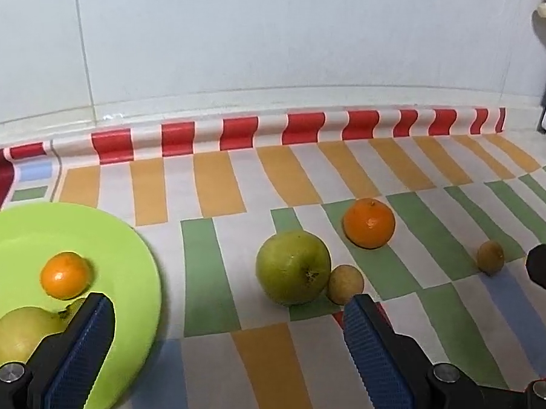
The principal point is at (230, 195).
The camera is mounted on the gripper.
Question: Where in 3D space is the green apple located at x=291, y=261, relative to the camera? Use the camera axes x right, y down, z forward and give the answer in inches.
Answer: (1.5, 1.4, 8.7)

